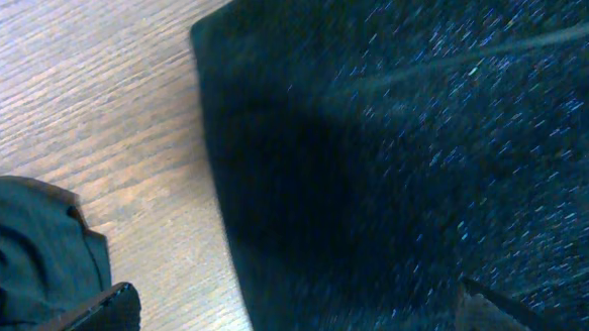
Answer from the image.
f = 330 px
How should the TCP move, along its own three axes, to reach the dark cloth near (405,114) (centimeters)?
7.9 centimetres right; 1.7 centimetres up; 14.6 centimetres forward

